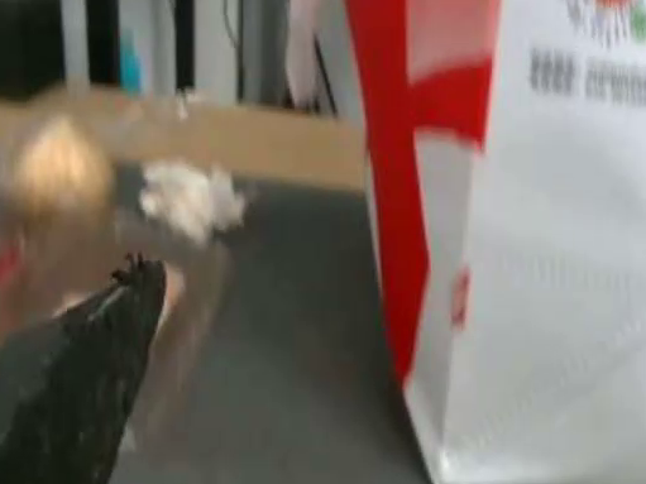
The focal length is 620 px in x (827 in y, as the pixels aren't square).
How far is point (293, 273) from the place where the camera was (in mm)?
481

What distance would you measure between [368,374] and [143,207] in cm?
25.0

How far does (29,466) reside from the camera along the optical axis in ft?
0.267

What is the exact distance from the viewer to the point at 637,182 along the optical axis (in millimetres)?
260

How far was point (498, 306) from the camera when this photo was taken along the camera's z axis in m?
0.280

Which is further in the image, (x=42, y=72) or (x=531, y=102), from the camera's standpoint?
(x=42, y=72)

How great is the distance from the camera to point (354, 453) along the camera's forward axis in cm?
32.9

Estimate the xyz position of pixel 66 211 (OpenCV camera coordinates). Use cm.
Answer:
(-20.5, -1.8, 51.2)

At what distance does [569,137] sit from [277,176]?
42.9cm

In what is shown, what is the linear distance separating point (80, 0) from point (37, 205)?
2.334ft

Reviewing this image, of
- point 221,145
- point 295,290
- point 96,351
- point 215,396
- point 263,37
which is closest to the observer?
point 96,351

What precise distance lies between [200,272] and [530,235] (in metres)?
0.273

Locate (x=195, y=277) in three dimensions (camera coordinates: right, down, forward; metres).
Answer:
(-0.094, 0.020, 0.463)

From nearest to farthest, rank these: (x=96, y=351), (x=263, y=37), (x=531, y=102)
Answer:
(x=96, y=351), (x=531, y=102), (x=263, y=37)

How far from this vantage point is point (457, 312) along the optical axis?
285 mm

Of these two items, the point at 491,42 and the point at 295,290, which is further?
the point at 295,290

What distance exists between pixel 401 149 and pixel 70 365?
0.231 metres

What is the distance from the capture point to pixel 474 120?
0.881ft

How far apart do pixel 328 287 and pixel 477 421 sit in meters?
0.194

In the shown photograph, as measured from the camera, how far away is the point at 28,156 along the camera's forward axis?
0.519 m

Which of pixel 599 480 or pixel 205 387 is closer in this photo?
pixel 599 480

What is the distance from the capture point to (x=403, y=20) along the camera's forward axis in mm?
294

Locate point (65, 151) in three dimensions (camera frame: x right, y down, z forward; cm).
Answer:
(-20.8, -5.5, 51.7)
